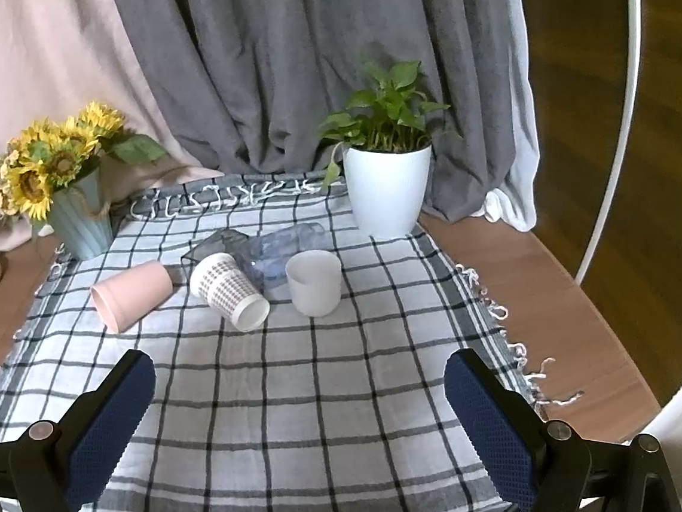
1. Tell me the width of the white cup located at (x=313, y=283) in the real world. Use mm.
roughly 63 millimetres
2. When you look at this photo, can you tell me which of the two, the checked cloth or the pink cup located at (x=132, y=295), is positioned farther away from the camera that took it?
the pink cup
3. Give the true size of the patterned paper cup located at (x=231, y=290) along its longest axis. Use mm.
roughly 112 millimetres
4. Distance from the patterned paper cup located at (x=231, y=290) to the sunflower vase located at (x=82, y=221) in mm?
roughly 345 millimetres
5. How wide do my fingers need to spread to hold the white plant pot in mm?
roughly 120 millimetres
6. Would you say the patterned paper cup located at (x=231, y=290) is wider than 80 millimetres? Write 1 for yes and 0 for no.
0
